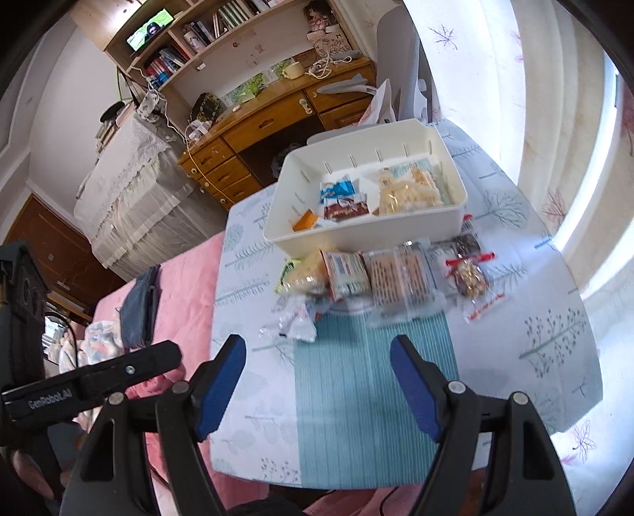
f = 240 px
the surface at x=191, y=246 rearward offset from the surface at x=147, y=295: 0.740 m.
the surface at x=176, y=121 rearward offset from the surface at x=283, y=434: 0.797 m.
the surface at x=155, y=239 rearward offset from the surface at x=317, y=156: 1.001 m.
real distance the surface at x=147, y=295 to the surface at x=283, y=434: 0.877 m.
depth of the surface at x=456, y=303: 0.285 m.
